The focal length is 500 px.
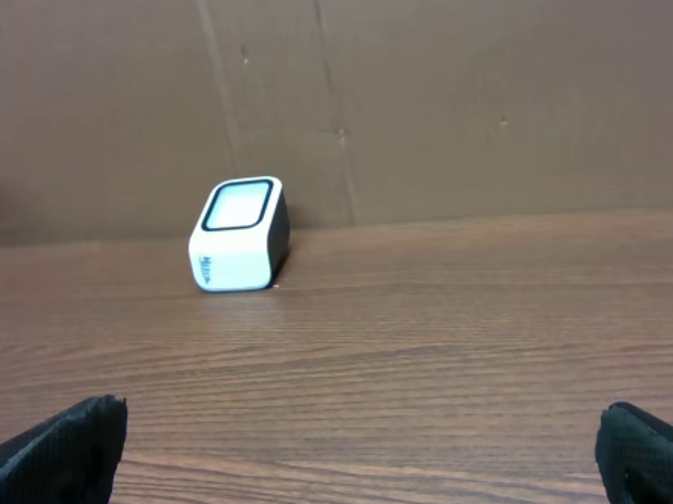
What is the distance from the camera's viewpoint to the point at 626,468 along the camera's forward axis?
0.273 feet

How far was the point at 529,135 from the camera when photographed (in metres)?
0.548

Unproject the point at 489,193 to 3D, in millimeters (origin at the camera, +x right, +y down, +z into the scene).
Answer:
(186, -70, 591)

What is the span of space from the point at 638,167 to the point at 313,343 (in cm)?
41.0

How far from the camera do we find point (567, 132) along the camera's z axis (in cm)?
53.6

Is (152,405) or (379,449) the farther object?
(152,405)

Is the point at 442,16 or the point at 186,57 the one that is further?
the point at 186,57

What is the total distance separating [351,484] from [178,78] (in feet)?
1.713

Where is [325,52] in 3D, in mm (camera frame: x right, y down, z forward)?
(-11, -227, 563)

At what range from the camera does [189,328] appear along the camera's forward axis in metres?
0.492

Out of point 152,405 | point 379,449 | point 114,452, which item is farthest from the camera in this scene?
point 152,405

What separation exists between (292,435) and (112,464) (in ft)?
0.859

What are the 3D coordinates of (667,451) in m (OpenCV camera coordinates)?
(0.050, 0.030, 0.072)

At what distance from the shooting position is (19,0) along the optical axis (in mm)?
628

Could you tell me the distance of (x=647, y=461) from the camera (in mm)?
76

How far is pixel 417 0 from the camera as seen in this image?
1.685 ft

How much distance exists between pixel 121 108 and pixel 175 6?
157 mm

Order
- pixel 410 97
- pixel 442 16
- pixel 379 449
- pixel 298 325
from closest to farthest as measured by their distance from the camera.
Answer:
pixel 379 449 → pixel 298 325 → pixel 442 16 → pixel 410 97

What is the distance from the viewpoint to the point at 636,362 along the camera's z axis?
0.344 m

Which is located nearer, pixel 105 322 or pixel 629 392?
pixel 629 392

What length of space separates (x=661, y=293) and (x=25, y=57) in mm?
787

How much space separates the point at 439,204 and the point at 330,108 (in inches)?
6.98

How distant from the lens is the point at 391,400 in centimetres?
35.6
